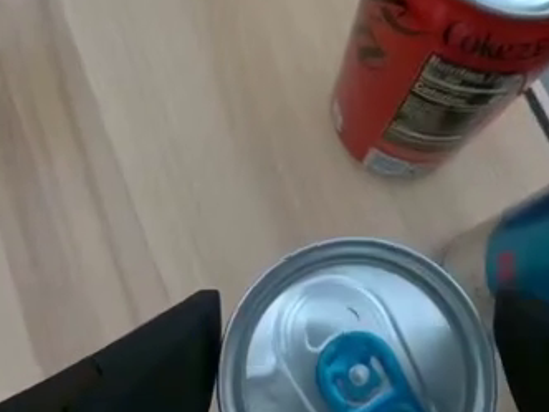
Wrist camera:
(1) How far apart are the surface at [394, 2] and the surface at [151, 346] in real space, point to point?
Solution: 11.6 cm.
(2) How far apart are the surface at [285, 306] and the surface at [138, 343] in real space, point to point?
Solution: 3.8 cm.
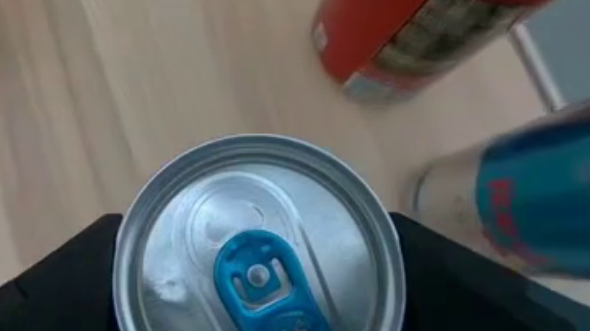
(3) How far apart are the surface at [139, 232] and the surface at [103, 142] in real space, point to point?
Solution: 20.2 cm.
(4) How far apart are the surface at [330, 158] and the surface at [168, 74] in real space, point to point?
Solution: 16.5 cm.
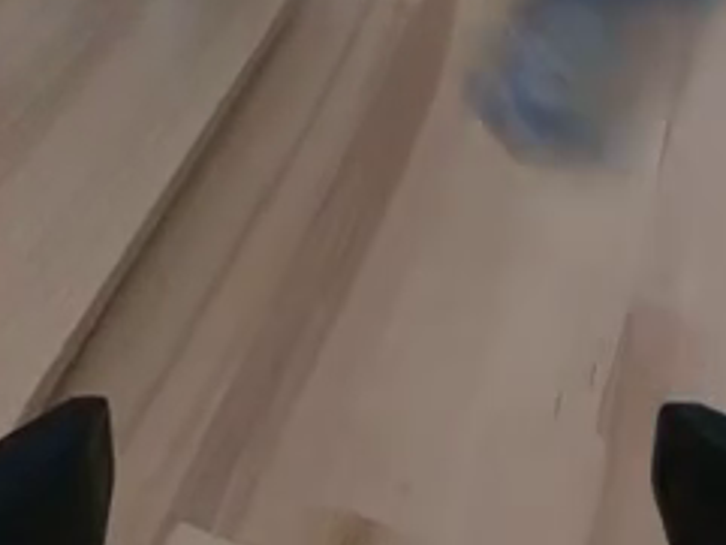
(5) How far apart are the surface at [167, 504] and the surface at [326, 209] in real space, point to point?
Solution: 15.2 cm.
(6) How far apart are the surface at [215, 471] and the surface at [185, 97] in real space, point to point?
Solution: 15.1 cm.
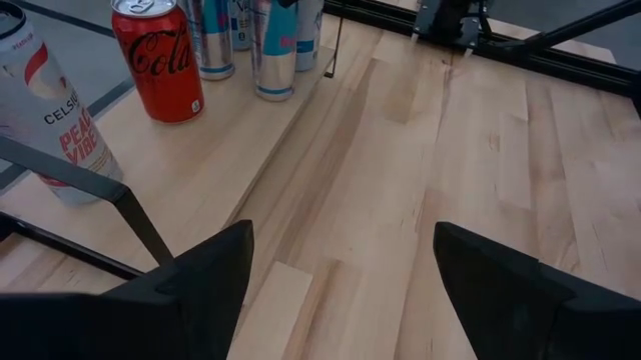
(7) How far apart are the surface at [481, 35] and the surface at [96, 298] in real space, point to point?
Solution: 74.7 cm.
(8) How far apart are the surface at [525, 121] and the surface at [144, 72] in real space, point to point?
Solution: 54.3 cm.
